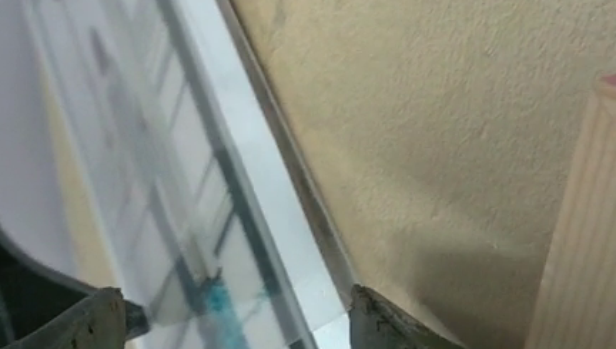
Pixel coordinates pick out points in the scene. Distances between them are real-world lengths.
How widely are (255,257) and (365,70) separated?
0.328ft

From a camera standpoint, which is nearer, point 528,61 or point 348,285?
point 528,61

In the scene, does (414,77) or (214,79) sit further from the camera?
(214,79)

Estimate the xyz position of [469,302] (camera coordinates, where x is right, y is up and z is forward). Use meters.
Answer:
(0.036, -0.029, 0.141)

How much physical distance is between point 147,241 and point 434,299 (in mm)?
237

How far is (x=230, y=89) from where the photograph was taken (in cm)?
21.1

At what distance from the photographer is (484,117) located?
0.123 metres

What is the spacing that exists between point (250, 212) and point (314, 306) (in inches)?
1.77

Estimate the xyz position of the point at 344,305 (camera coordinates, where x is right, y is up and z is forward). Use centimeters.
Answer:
(1.0, -3.8, 18.1)

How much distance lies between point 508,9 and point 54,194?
1.971 ft

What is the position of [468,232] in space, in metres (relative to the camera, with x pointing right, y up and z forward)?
(0.033, -0.012, 0.135)

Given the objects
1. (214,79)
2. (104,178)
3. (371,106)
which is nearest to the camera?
(371,106)

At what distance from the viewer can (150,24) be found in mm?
263

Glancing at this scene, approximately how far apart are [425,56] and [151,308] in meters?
0.295

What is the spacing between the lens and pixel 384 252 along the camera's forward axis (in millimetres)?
162

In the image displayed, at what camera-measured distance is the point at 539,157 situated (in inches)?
4.48

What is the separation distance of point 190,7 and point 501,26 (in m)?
0.137

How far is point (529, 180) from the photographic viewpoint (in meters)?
0.117

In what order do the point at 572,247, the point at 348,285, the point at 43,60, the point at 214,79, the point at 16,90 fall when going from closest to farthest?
1. the point at 572,247
2. the point at 348,285
3. the point at 214,79
4. the point at 43,60
5. the point at 16,90

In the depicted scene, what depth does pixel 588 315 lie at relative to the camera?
9.4 centimetres

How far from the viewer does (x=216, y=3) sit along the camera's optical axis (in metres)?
0.202

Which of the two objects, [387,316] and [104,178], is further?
[104,178]

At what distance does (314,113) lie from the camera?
174 mm
